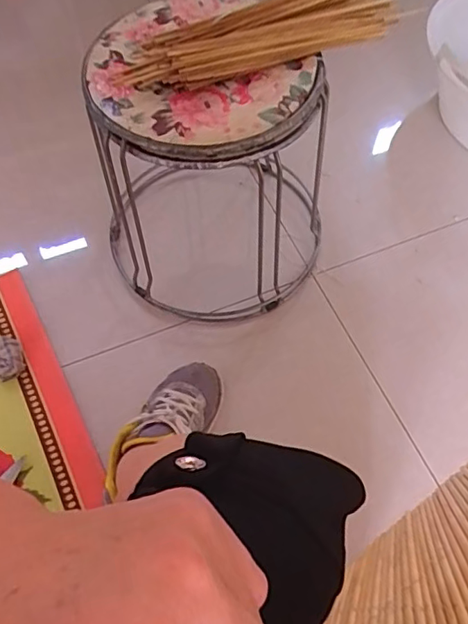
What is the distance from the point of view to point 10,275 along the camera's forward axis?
0.951 metres

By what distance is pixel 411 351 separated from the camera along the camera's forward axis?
32.76 inches

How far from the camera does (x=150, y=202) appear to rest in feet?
3.516

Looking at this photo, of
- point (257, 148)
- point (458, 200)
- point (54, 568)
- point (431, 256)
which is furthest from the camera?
point (458, 200)

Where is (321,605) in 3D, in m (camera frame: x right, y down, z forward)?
(0.050, 0.169, 0.310)

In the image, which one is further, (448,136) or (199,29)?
(448,136)

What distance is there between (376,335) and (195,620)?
75.9 cm

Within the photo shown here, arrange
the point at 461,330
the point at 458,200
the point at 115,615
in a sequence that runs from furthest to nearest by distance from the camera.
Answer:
the point at 458,200, the point at 461,330, the point at 115,615

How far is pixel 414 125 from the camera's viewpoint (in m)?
1.163

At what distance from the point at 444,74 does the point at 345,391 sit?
668 mm

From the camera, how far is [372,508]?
73.4 cm

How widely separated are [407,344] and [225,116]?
17.85 inches

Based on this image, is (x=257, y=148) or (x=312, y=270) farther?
(x=312, y=270)

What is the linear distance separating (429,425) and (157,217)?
0.634m

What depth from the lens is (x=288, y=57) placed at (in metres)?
0.648

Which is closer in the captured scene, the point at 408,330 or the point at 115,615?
the point at 115,615

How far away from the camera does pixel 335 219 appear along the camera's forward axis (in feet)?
3.655

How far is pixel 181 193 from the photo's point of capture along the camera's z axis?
109.8 cm

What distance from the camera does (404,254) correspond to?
94.7 centimetres

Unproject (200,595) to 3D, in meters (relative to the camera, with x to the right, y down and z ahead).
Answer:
(-0.008, 0.072, 0.137)

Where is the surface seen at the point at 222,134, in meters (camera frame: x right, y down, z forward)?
(-0.013, -0.201, 0.605)

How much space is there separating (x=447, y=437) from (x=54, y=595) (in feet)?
2.406

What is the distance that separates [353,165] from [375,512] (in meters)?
0.740
